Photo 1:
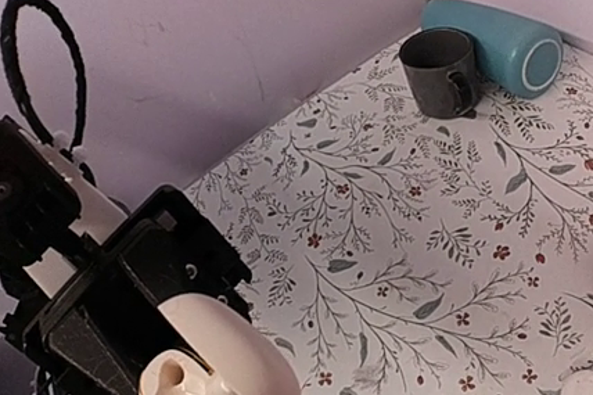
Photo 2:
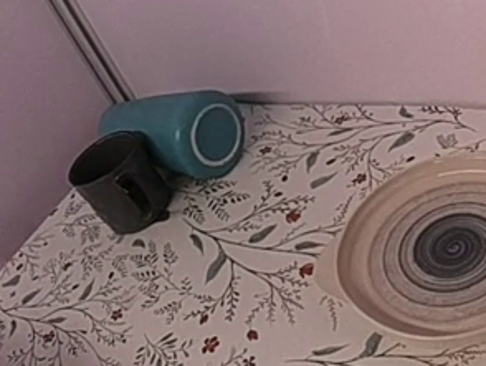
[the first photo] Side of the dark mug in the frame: right.
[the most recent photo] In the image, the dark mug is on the left.
